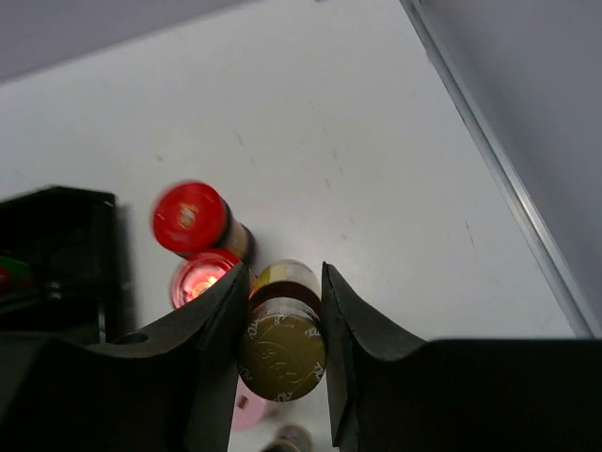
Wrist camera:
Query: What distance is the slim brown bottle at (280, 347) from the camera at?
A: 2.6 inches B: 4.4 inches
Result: B: 4.4 inches
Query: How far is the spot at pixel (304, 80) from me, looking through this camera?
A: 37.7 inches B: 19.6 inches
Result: B: 19.6 inches
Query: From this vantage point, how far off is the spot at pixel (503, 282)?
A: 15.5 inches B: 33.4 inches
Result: A: 15.5 inches
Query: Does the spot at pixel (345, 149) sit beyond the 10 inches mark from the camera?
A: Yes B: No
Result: A: Yes
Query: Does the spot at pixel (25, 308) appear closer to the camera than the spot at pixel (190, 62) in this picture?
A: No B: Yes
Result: B: Yes
